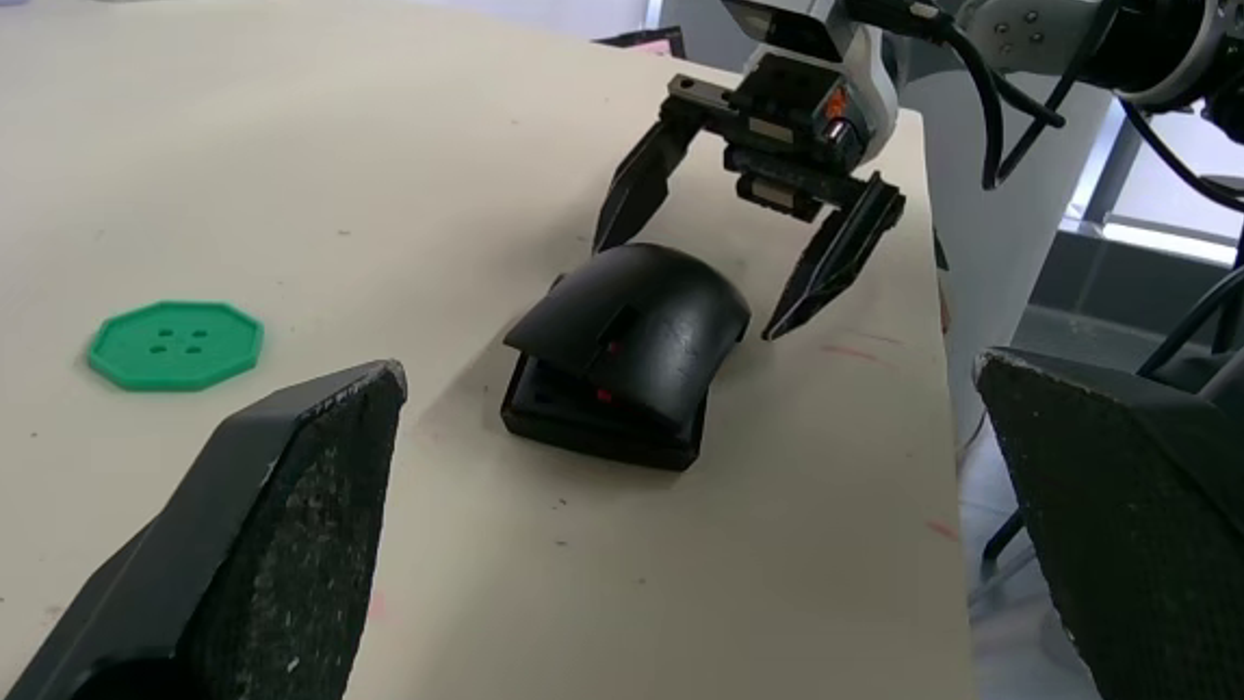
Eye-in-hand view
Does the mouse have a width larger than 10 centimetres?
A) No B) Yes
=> A
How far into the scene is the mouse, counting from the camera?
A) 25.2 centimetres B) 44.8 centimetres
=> A
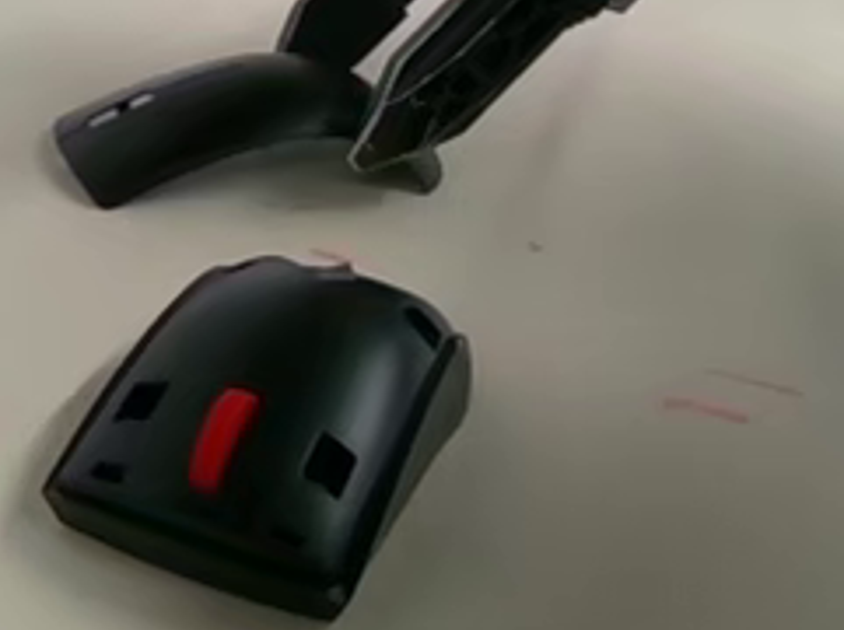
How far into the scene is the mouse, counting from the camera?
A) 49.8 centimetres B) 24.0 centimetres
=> B
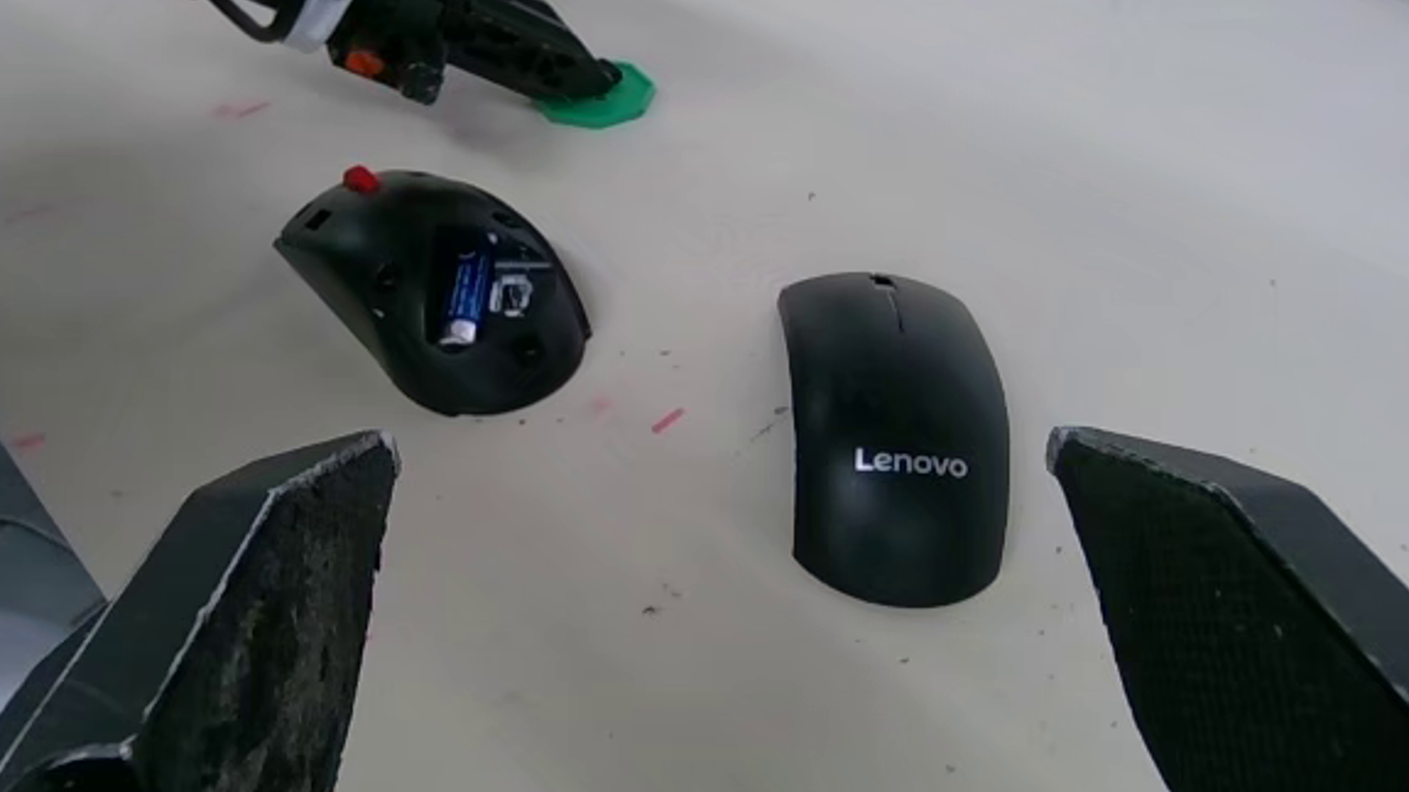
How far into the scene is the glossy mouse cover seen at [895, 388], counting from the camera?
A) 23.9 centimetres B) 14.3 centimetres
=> A
